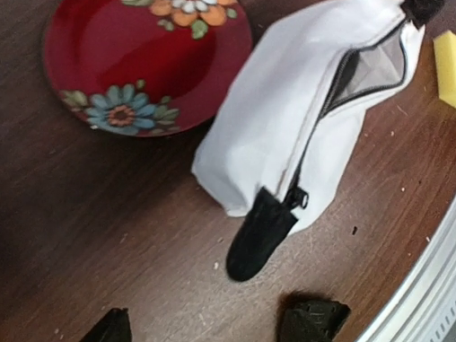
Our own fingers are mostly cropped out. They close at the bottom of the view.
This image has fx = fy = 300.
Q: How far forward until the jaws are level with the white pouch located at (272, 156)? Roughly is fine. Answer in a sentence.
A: The remaining forward travel before the fingers are even with the white pouch is 47 mm.
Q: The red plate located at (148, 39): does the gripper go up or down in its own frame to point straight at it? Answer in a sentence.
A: For pointing at the red plate located at (148, 39), the required vertical shift in the gripper's own frame is up.
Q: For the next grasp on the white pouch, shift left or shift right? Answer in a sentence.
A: In the photo, the white pouch is found to the right of the gripper.
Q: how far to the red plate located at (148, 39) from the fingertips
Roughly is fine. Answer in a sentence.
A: The red plate lies roughly 198 mm from the fingertips.
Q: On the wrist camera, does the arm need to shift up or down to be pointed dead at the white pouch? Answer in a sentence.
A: To point straight at the white pouch, the robot's hand shifts in its camera picture up.
